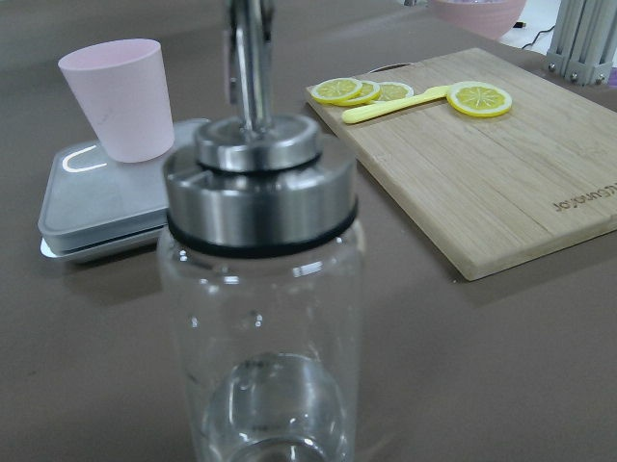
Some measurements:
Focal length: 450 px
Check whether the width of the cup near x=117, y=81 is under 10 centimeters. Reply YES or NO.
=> YES
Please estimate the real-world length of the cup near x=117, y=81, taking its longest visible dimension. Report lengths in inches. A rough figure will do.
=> 4 inches
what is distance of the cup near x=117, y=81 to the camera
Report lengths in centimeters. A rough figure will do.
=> 32 centimeters
